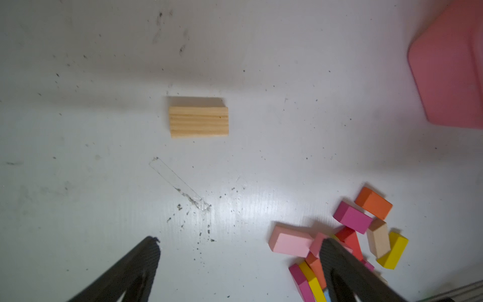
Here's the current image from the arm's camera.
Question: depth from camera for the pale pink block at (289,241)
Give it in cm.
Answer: Somewhere near 23.6 cm.

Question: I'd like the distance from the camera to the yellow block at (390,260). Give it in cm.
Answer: Somewhere near 30.1 cm.

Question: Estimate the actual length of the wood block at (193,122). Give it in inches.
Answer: About 2.3 in, I think.

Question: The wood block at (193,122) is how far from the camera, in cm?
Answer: It's 17.3 cm away.

